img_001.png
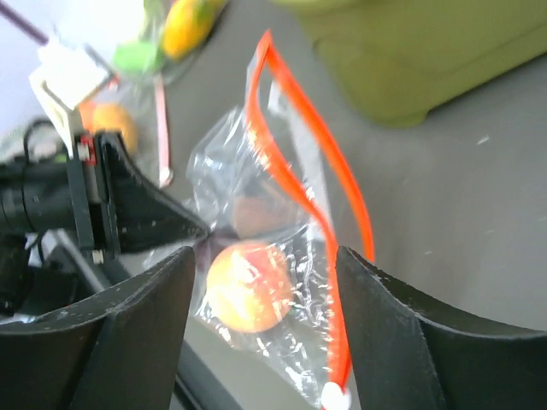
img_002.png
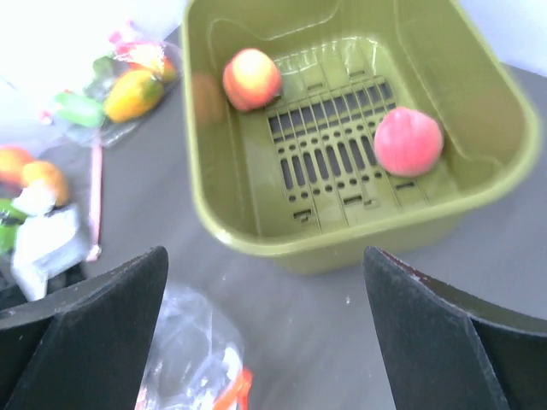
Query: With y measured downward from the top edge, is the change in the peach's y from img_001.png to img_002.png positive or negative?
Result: negative
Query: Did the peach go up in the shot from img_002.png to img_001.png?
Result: no
